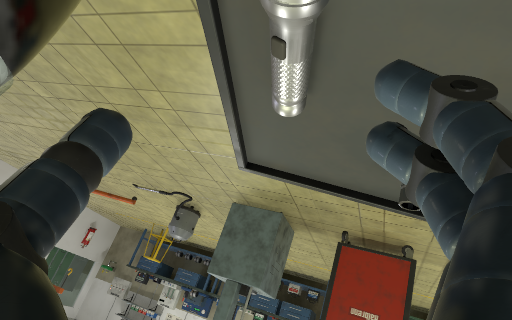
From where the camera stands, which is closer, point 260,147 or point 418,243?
point 260,147

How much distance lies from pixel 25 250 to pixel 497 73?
0.274 meters

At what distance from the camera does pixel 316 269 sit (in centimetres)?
586.0

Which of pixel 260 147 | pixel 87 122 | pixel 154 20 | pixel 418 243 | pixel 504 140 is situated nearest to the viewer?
pixel 504 140

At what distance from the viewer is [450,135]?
0.283ft

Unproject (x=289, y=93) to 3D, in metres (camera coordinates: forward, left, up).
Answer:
(0.275, -0.026, 0.052)

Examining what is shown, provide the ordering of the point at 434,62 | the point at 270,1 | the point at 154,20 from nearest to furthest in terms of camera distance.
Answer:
the point at 270,1
the point at 434,62
the point at 154,20

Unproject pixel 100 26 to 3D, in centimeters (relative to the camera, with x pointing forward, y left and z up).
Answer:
(187.5, 82.6, 71.0)

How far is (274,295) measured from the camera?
3.821 m

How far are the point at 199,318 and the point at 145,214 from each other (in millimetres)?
2594

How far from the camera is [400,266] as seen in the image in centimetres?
326.6

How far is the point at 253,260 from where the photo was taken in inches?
138.65

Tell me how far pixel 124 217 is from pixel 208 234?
242.0 cm

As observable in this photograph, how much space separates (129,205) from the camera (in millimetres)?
6151

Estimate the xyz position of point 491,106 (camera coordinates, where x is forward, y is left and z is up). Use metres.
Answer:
(0.084, -0.056, 0.013)

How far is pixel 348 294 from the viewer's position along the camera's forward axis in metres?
3.278

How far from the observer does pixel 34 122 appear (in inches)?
146.05

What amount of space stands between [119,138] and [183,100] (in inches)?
88.41

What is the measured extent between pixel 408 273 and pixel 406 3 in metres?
3.466

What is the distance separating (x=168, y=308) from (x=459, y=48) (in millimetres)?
8324

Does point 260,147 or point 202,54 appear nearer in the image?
point 260,147

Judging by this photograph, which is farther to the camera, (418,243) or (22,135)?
(22,135)

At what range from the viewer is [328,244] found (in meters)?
4.251
